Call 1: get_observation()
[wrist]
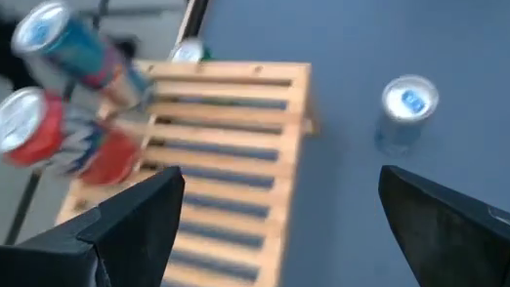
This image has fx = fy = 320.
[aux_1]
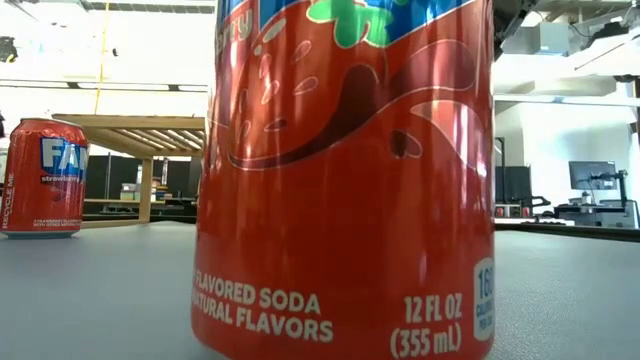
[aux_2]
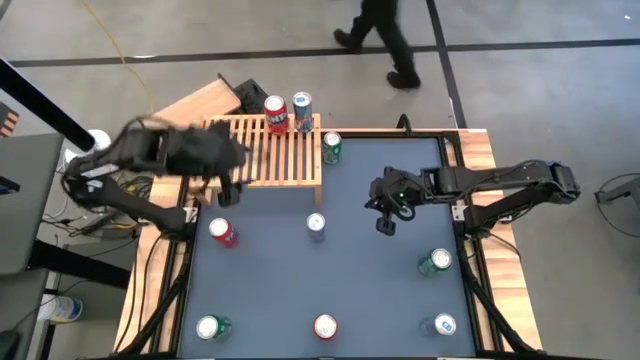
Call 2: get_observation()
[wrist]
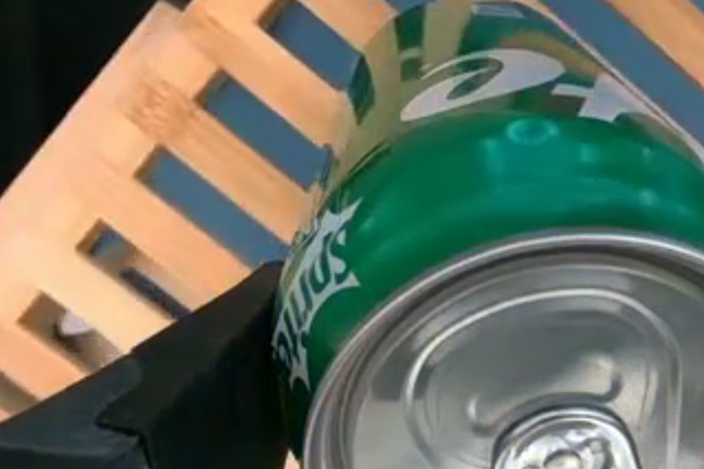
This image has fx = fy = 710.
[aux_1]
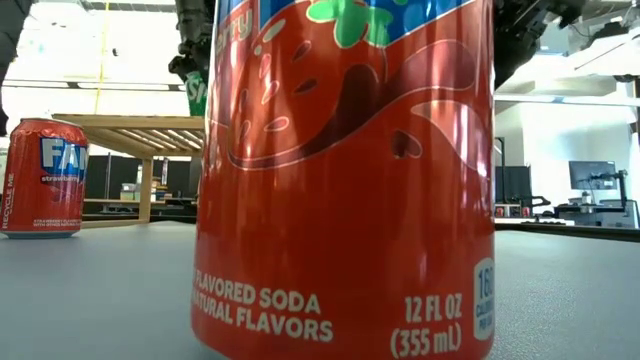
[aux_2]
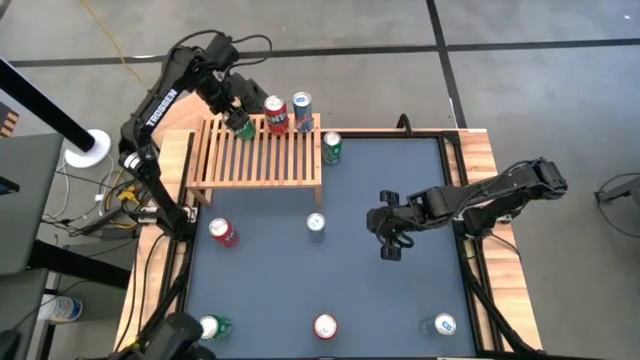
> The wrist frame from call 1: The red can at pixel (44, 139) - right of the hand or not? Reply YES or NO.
NO.
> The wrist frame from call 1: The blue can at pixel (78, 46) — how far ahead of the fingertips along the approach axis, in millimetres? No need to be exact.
186
